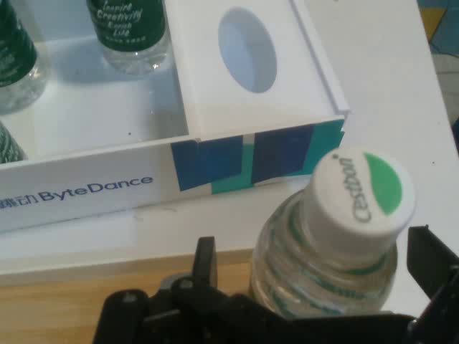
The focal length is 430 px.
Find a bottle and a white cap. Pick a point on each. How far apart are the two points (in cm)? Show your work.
Bottle: at (324, 261), depth ~ 14.4 cm
White cap: at (359, 193), depth ~ 12.9 cm
Offset across the image ~ 2.4 cm
Depth offset = 14.4 - 12.9 = 1.5 cm
Distance = sqrt(offset across the image**2 + depth offset**2) = sqrt(2.4**2 + 1.5**2) = 2.8 cm
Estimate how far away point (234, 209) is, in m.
0.335
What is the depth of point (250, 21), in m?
0.341
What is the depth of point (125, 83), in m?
0.397
